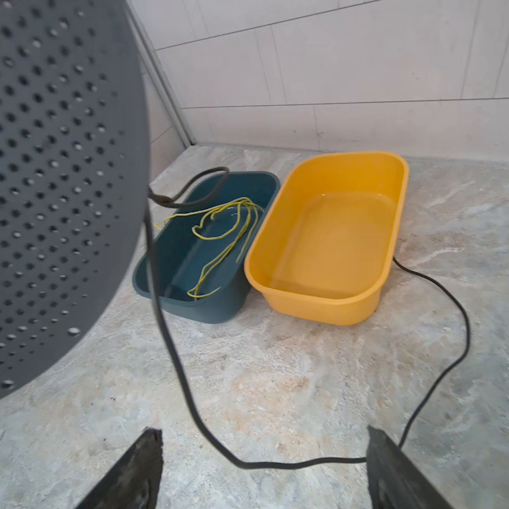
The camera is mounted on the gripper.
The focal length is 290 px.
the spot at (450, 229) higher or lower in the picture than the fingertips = higher
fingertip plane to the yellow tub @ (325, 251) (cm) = 31.9
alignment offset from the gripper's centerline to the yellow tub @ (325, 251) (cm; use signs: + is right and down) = [+9.3, +6.4]
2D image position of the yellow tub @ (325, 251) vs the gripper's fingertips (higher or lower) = higher
